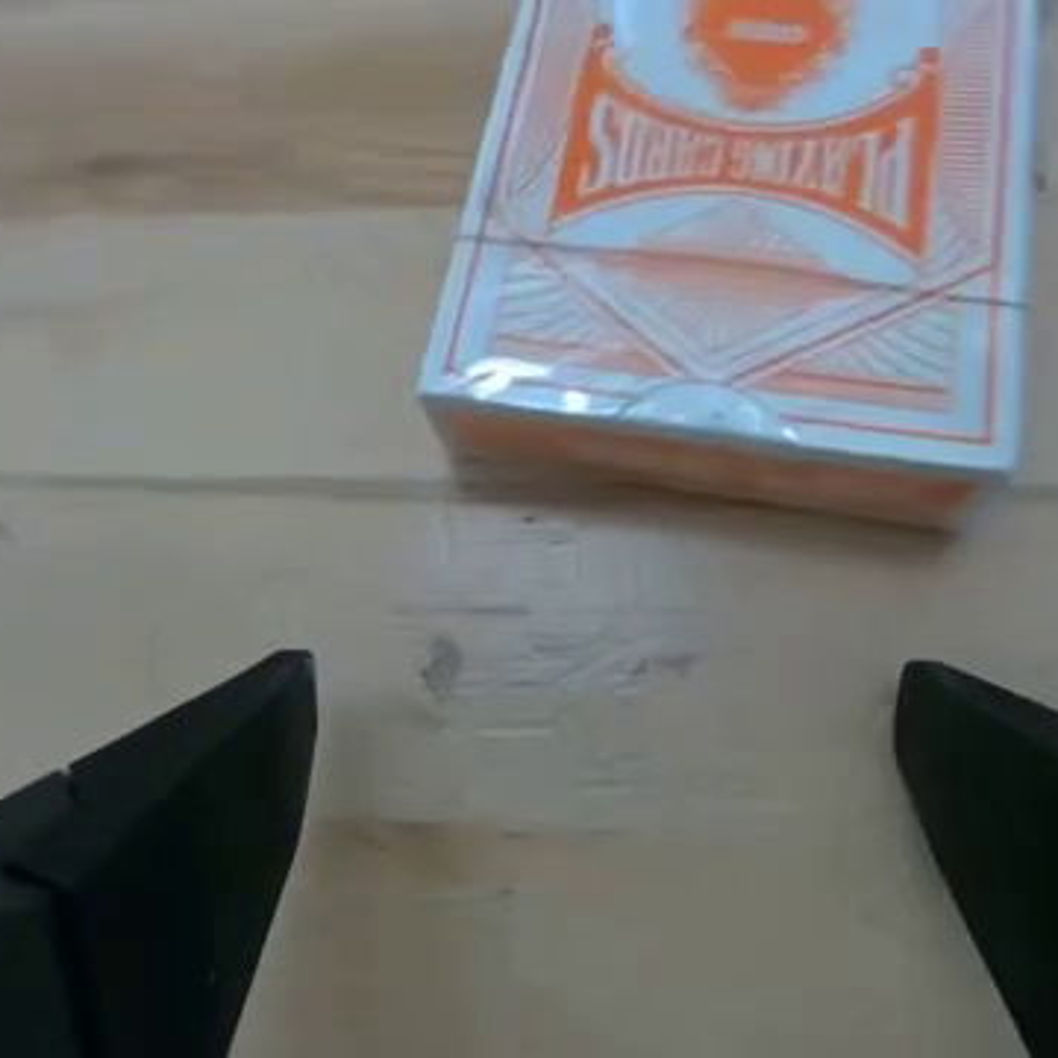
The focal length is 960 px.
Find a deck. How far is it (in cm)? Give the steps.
Location: (739, 251)
Edges: (456, 237), (1031, 268)
Apparent span = √((1031 − 456)² + (268 − 237)²) = 576 px
Real span ≈ 6.6 cm
Distance = focal length × real span ÷ apparent span = 960 × 6.6 ÷ 576 = 11.0 cm
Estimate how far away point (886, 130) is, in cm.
11.4
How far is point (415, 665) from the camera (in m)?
0.117
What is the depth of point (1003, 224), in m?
0.108
